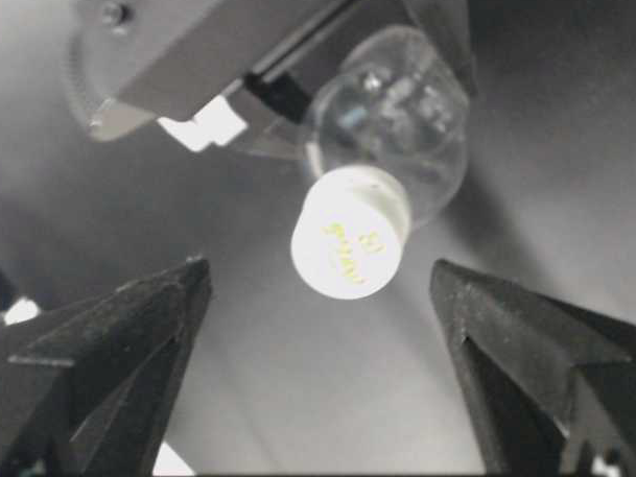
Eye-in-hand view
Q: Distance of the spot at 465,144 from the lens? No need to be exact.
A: ~267 millimetres
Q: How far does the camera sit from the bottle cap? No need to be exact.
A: ~191 millimetres
